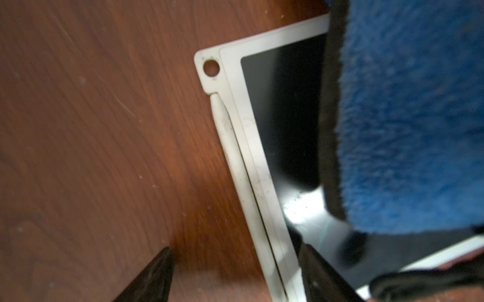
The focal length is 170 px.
> In the direction the gripper is pointing, how far off is the white-framed tablet at pixel (225, 88)? (in metres) Reply in plain English.
The white-framed tablet at pixel (225, 88) lies ahead of the gripper tips, along the gripper axis, by 0.033 m.
> So is the fluffy blue cleaning mitt at pixel (411, 124) left of the fingers, or right of them? Reply in plain English.
Relative to my fingers, the fluffy blue cleaning mitt at pixel (411, 124) is on my right.
> how much do we shift the wrist sideways to center the fingers on the white-framed tablet at pixel (225, 88)
(in metres) Reply in plain English.
Measured left/right from the fingertips, the white-framed tablet at pixel (225, 88) sits 0.007 m left.
